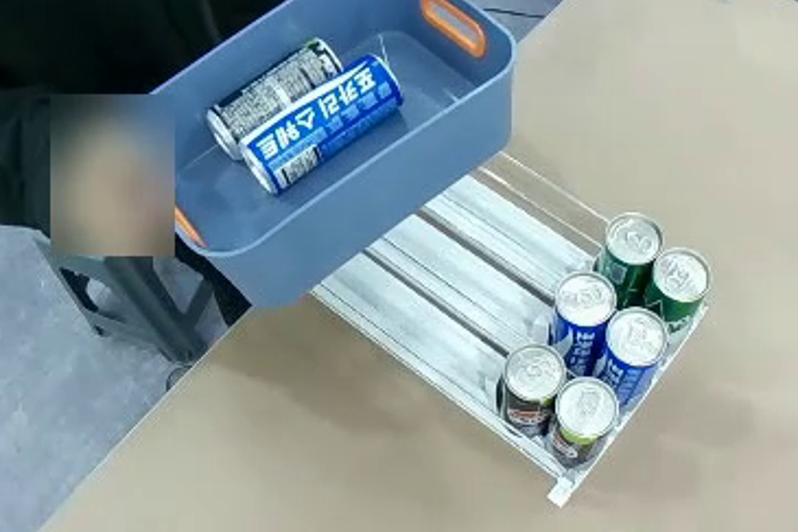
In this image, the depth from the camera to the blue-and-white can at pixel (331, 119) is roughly 61.1 centimeters.
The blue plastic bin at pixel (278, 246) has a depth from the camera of 54.9 centimeters.
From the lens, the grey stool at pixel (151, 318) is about 162.6 centimeters away.
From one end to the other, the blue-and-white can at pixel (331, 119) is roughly 13.5 centimeters.
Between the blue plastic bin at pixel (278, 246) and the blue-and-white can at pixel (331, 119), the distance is 12.8 centimeters.
